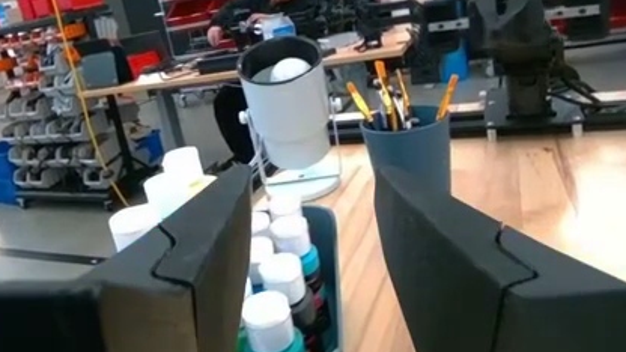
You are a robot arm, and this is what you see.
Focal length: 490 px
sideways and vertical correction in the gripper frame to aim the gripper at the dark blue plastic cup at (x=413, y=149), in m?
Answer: 0.118 metres to the right, then 0.133 metres down.
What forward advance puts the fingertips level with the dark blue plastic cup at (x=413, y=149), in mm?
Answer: About 308 millimetres.
